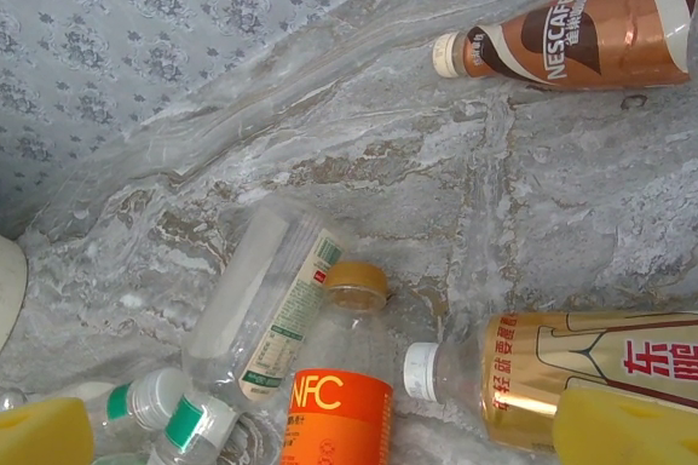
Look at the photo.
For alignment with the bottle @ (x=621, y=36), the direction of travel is right.
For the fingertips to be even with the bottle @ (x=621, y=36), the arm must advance 21.5 cm.
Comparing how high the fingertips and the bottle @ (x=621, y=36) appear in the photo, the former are lower.
